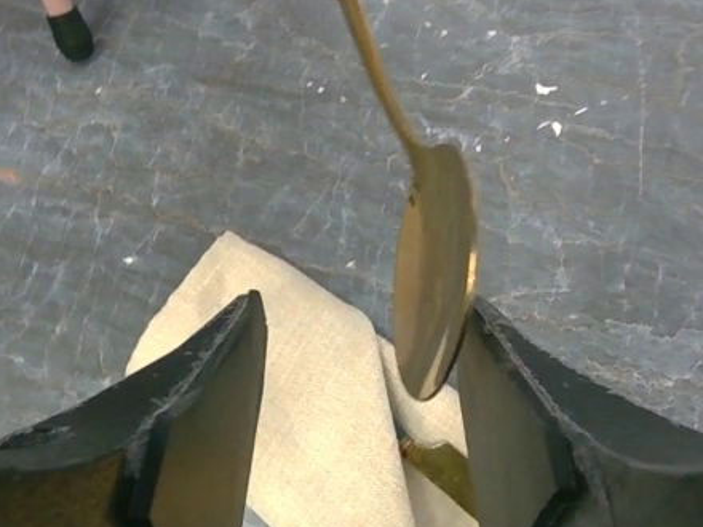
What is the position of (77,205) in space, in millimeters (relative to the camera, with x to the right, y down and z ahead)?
(-137, -29, 346)

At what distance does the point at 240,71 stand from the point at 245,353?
0.28 m

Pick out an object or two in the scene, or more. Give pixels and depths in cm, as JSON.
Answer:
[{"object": "napkin", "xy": [309, 396], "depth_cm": 27.6}, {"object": "spoon bowl", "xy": [436, 267], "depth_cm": 12.9}]

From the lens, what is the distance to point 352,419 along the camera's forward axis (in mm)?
269

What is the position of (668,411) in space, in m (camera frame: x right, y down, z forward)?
(0.133, 0.062, 0.289)

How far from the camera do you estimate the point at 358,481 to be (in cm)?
26.0

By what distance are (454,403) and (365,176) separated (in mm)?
125

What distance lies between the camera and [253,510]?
0.27 metres

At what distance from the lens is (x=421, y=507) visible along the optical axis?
263mm

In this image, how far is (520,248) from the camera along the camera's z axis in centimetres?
32.3

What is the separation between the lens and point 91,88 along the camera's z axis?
0.38 metres

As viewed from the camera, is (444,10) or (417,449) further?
(444,10)

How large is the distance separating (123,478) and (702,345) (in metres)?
0.29

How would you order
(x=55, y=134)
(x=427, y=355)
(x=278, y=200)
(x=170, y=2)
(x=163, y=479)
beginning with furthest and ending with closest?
(x=170, y=2)
(x=55, y=134)
(x=278, y=200)
(x=427, y=355)
(x=163, y=479)

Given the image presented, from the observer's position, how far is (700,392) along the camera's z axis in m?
0.29

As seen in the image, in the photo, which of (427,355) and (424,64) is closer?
(427,355)

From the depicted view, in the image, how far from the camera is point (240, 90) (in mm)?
370

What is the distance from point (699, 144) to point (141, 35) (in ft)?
1.01
